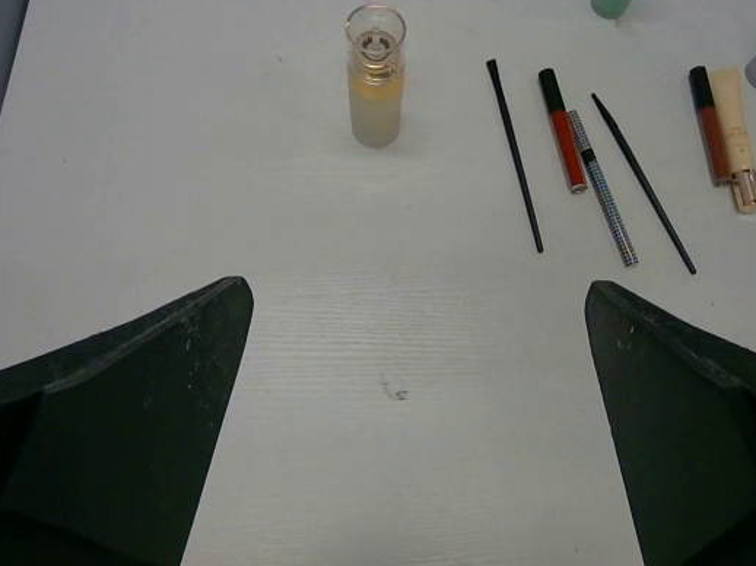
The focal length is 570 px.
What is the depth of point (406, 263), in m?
0.398
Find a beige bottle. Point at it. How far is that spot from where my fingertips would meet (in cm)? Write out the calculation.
Where the fingertips would meet: at (417, 290), depth ≈ 14.9 cm
Beige bottle: at (375, 26), depth ≈ 32.4 cm
Forward = object depth - fingertip depth = 32.4 - 14.9 = 17.5 cm
Right of the fingertips ≈ -3.0 cm
Down from the fingertips ≈ -13.0 cm
Total distance = √(forward² + right² + down²) = √(17.5² + (-3.0)² + (-13.0)²) = 22.0 cm
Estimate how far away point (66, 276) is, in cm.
37.1
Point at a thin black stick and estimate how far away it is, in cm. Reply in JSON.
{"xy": [492, 63], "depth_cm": 45.5}
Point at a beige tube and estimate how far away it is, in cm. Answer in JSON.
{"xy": [726, 80], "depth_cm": 46.6}
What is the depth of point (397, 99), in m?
0.375
